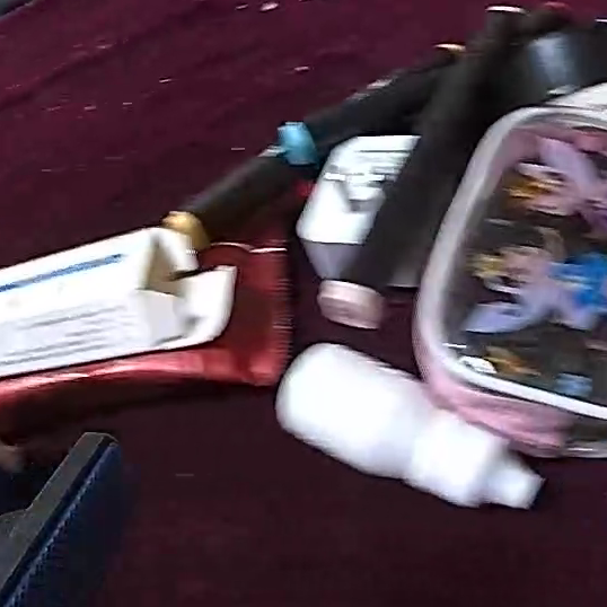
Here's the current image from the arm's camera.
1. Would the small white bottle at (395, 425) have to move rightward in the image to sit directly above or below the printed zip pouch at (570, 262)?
yes
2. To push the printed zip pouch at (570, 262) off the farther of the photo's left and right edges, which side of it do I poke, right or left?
right
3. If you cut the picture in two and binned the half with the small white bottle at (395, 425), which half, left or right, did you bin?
right
